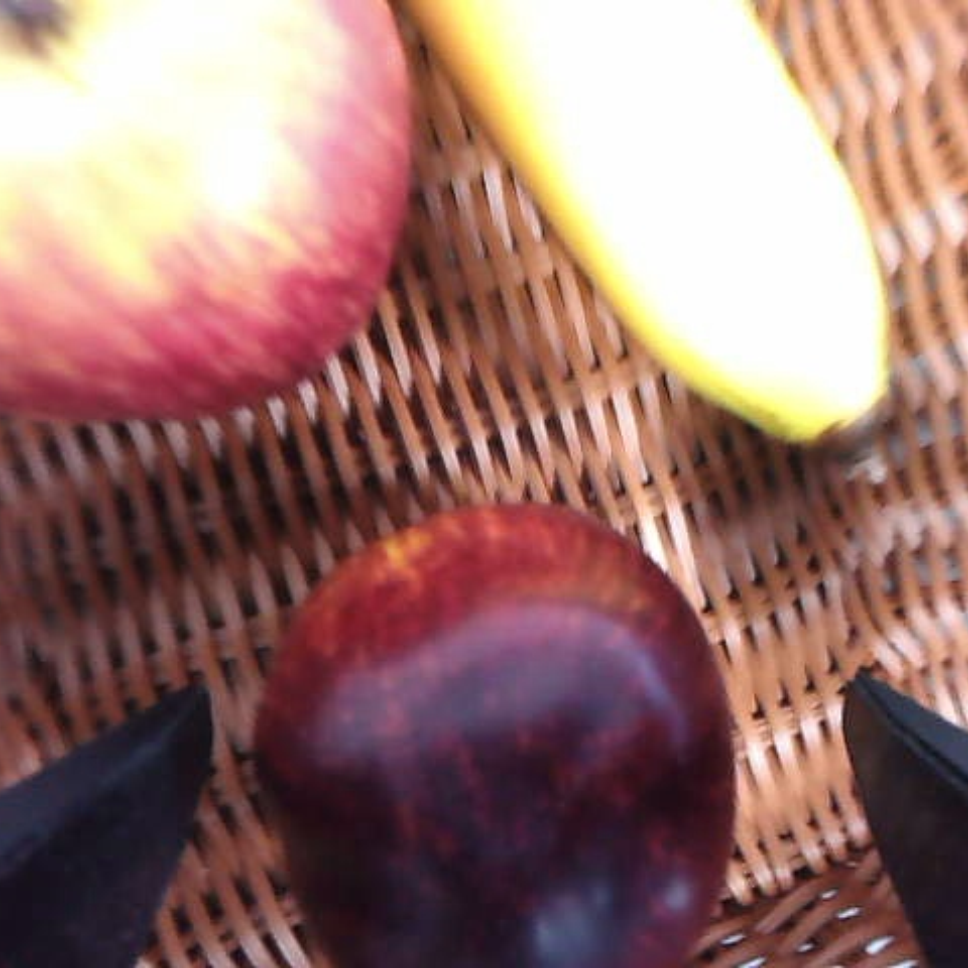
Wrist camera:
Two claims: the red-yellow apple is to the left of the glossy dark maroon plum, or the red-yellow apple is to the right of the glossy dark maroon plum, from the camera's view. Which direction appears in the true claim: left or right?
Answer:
Left
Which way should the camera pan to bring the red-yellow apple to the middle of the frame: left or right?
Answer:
Left
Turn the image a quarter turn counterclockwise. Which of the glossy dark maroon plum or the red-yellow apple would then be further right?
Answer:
The glossy dark maroon plum
